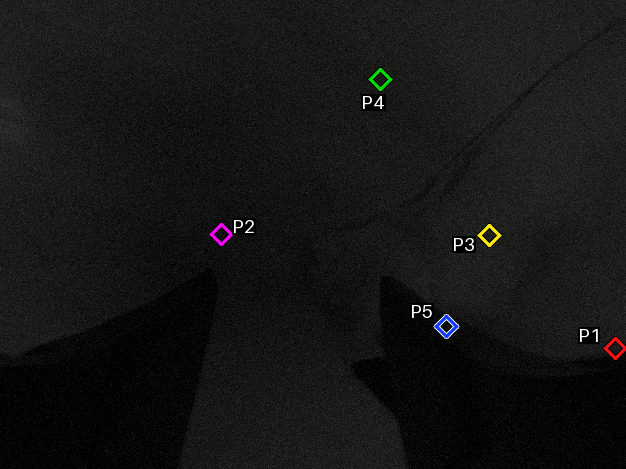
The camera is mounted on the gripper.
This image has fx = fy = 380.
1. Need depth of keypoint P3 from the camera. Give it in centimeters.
21.2 centimetres
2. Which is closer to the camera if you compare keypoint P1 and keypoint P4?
Keypoint P4
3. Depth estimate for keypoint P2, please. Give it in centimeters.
14.5 centimetres
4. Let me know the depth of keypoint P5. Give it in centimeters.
9.4 centimetres
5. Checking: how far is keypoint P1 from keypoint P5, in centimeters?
40.5 centimetres
